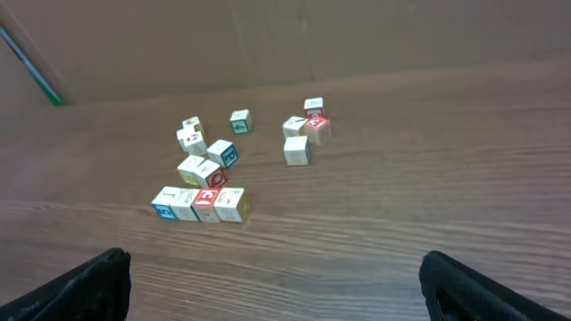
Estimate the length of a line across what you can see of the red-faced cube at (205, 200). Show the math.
Real size ≈ 4.1 cm
Edge pixels: (205, 221), (206, 188)
Size in pixels = sqrt((206 - 205)^2 + (221 - 188)^2) = 33 px
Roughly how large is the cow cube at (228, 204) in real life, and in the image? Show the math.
Real size ≈ 4.4 cm
Edge pixels: (214, 204), (250, 204)
Size in pixels = 250 - 214 = 36 px
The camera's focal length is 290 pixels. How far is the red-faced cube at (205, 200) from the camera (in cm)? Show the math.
Distance = focal length * real size / size in pixels = 290 * 4.1 / 33 = 36.0 cm
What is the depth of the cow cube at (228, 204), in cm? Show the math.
Distance = focal length * real size / size in pixels = 290 * 4.4 / 36 = 35.4 cm
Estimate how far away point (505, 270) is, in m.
0.24
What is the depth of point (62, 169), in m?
0.56
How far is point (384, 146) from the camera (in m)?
0.40
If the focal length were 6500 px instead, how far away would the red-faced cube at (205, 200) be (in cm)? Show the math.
Distance = focal length * real size / size in pixels = 6500 * 4.1 / 33 = 807.6 cm
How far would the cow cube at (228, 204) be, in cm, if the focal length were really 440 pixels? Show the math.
Distance = focal length * real size / size in pixels = 440 * 4.4 / 36 = 53.8 cm
